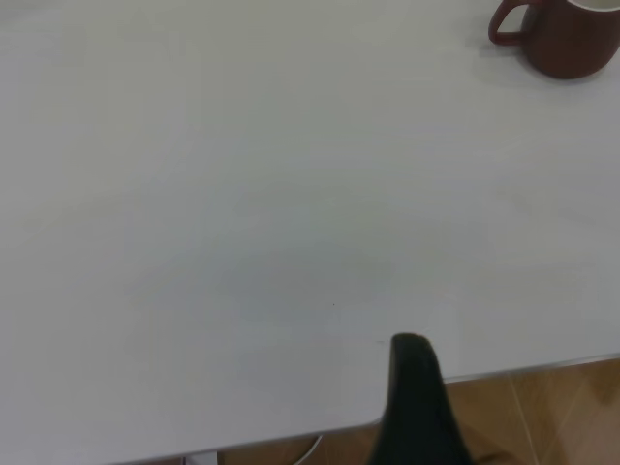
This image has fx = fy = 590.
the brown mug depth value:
53.5 cm
